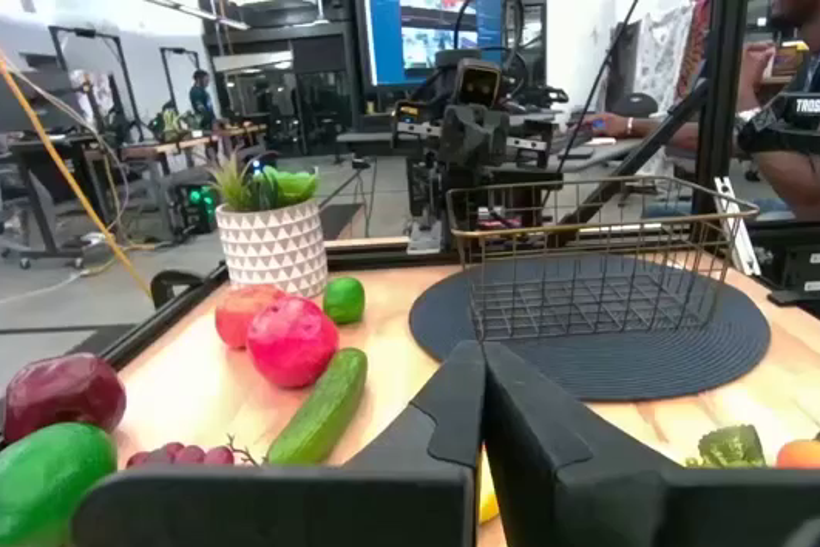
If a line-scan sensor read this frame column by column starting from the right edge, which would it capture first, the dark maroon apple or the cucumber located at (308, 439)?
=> the cucumber
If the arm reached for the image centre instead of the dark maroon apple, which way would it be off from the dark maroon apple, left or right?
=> right
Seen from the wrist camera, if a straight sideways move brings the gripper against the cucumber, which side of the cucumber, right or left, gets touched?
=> right
